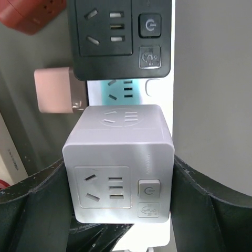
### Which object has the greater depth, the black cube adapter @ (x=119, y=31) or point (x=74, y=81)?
Point (x=74, y=81)

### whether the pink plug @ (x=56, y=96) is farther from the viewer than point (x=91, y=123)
Yes

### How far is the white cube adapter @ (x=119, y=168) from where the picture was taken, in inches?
4 in

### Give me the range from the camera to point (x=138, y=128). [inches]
5 in

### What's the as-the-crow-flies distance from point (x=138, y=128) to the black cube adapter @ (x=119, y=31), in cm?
6 cm

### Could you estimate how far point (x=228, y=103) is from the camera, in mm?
228 mm

